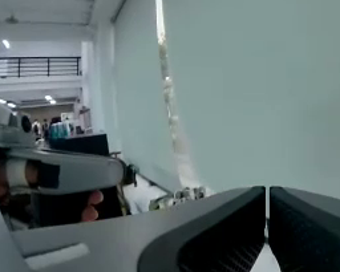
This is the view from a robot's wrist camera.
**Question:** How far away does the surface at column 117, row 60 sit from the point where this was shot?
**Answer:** 2897 mm

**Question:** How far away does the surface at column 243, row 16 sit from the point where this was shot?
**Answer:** 664 mm

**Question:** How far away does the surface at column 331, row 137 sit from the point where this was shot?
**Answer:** 445 mm

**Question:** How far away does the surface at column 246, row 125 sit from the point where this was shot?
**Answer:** 781 mm

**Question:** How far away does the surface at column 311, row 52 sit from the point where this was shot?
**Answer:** 438 mm

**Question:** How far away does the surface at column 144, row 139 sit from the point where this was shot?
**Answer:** 2172 mm

